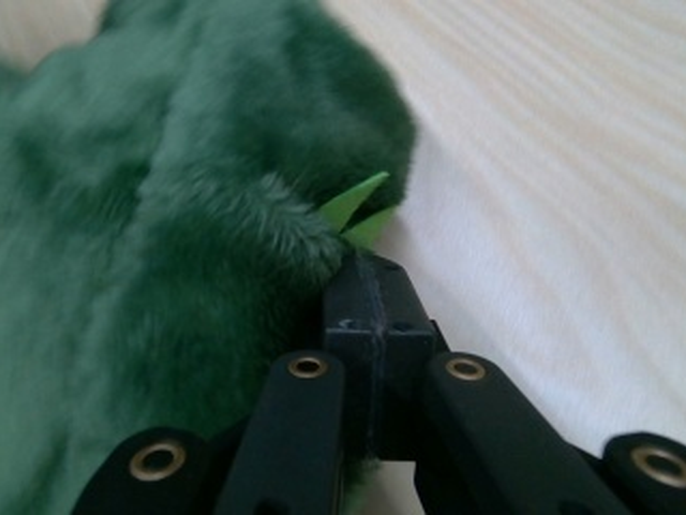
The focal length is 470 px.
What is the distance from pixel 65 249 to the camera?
0.09m

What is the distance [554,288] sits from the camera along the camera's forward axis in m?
0.13

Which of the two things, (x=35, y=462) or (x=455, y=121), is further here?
(x=455, y=121)

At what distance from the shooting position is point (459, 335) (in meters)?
0.13

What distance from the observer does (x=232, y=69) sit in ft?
0.31

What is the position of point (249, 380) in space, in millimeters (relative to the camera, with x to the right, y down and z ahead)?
(-17, 22, 82)

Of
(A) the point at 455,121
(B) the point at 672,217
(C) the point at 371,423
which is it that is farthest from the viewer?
(A) the point at 455,121

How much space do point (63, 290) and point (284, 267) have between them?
0.04 m

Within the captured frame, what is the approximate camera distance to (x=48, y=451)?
0.270 feet

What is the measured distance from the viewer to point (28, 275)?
0.09 m

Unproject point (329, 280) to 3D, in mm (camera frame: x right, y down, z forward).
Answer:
(-3, 4, 91)

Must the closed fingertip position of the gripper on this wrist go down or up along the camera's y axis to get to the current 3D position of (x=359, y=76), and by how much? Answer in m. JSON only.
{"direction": "up", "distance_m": 0.051}

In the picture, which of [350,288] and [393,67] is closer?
[350,288]

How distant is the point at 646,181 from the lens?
13.8cm

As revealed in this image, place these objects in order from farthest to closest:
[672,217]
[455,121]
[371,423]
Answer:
1. [455,121]
2. [672,217]
3. [371,423]

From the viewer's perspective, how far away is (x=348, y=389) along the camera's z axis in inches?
2.97

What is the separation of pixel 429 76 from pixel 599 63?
54 millimetres

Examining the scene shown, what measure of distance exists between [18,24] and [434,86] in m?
0.20

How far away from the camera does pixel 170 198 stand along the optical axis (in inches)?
3.39

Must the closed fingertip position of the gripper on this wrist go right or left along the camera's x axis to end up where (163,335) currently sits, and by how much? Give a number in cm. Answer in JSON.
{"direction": "left", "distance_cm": 3.3}

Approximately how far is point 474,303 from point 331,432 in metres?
0.08

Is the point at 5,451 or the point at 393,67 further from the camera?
the point at 393,67

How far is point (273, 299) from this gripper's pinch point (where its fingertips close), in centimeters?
3.0

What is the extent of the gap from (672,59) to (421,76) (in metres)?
0.08

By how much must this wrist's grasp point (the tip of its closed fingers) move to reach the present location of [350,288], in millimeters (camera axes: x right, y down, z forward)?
(0, -1, -25)

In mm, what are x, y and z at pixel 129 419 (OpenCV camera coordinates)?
(-37, 28, 79)

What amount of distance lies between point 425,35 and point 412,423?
14.5 cm
